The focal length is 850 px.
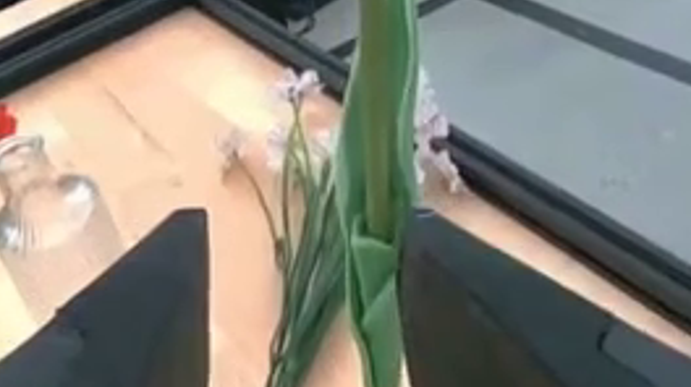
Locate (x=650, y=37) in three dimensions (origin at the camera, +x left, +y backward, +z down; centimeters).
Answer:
(-69.7, -203.4, -36.7)

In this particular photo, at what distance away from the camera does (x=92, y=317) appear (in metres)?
0.072

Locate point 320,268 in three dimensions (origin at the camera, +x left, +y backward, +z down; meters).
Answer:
(0.015, -0.445, 0.037)

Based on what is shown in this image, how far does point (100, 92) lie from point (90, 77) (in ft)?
0.112

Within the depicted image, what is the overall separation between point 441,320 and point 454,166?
1.295ft

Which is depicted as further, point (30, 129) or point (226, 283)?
point (30, 129)

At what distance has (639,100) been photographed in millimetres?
1875

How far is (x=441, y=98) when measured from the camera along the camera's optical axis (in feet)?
6.570

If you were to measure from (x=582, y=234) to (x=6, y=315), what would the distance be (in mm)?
318

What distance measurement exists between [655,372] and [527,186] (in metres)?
0.397

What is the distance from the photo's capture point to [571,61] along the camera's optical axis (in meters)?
2.019

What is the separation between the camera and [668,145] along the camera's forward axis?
175.9 centimetres

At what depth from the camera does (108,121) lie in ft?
2.027

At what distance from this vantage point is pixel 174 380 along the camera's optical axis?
0.074m

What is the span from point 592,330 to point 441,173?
40.1 cm

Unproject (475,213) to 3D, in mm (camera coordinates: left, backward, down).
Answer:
(-68, -474, 9)

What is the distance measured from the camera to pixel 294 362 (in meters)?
0.414

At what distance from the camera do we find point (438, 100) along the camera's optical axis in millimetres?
1991

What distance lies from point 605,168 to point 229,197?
1339 millimetres
